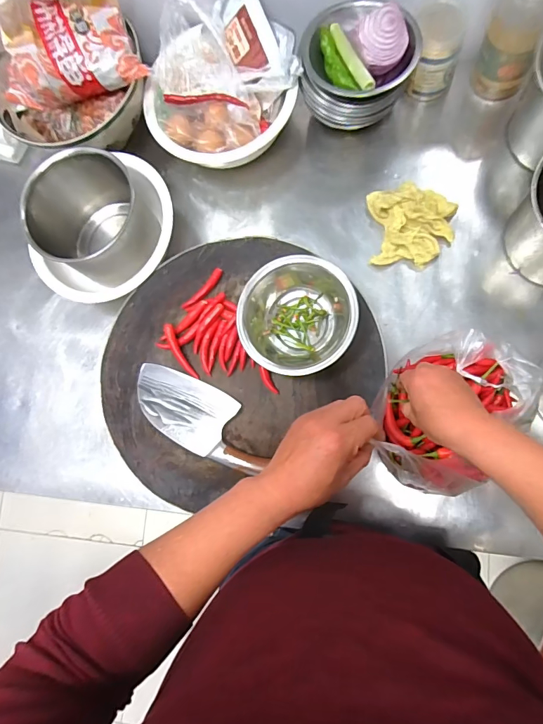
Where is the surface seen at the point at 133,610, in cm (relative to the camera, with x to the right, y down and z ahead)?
(-10.3, 18.7, 28.5)

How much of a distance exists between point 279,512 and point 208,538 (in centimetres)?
6.6

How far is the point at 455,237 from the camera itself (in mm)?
641

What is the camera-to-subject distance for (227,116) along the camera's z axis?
2.203 feet

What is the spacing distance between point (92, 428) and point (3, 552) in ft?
3.94

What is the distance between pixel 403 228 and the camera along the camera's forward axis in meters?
0.66

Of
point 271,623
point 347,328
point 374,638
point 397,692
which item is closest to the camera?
point 397,692

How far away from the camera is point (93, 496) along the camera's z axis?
0.64 meters

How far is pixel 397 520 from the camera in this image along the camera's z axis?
56.0cm

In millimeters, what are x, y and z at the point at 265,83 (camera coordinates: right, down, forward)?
(-6, -428, 664)

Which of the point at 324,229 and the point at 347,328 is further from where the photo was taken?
the point at 324,229

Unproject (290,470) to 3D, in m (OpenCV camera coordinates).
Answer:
(0.018, 0.102, 0.358)

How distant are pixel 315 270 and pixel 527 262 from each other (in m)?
0.33

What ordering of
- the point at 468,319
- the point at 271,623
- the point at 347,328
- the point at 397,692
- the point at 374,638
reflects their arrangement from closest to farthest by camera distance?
the point at 397,692 < the point at 374,638 < the point at 271,623 < the point at 347,328 < the point at 468,319

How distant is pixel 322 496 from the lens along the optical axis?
14.06 inches

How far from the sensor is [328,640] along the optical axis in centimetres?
24.8

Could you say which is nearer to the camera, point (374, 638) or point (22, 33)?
point (374, 638)

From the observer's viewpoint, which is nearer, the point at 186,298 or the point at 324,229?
the point at 186,298

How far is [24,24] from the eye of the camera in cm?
64.6

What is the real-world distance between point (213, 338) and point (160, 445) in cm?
17.0

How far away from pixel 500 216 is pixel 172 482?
0.69 meters

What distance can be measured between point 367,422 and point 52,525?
1.54 m

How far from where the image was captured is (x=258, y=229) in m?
0.69
